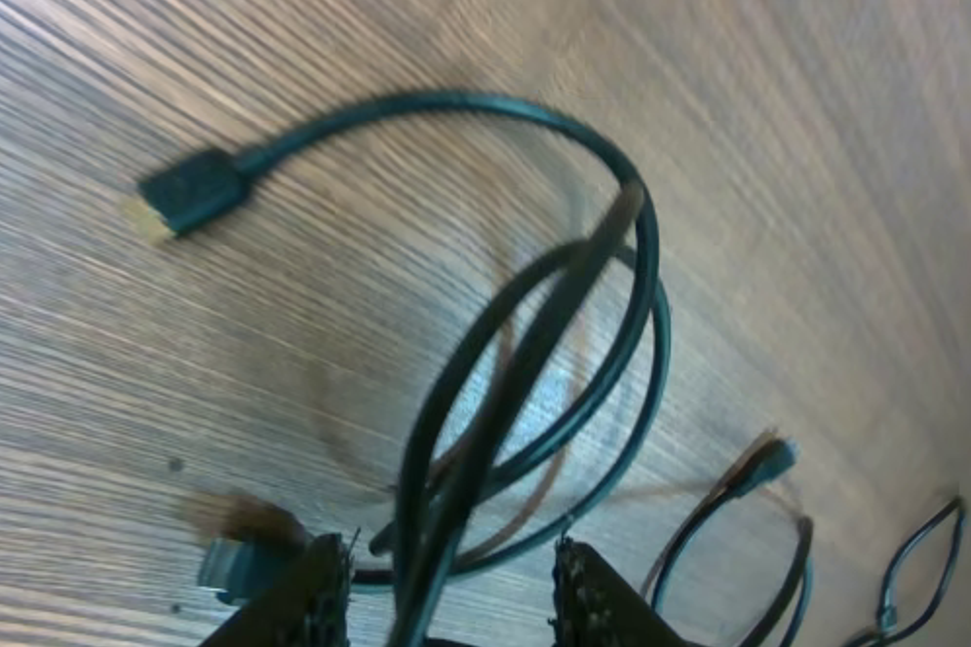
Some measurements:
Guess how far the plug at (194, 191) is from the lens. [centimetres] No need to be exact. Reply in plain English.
The plug at (194, 191) sits about 15 cm away.
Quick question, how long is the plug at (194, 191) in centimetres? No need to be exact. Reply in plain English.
Estimated 3 cm.
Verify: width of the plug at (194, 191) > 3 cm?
nope
